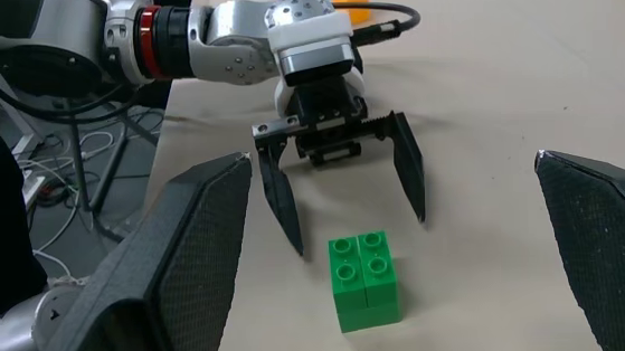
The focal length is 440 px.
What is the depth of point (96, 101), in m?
0.356
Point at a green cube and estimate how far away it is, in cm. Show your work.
Location: (347, 268)
Edges: (342, 238), (351, 310)
Size in pixels = √((351 - 342)² + (310 - 238)²) = 73 px
Physical size ≈ 3.6 cm
Distance = focal length · physical size / size in pixels = 440 · 3.6 / 73 = 21.7 cm
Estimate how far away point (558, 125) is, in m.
0.345
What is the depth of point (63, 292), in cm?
32.2
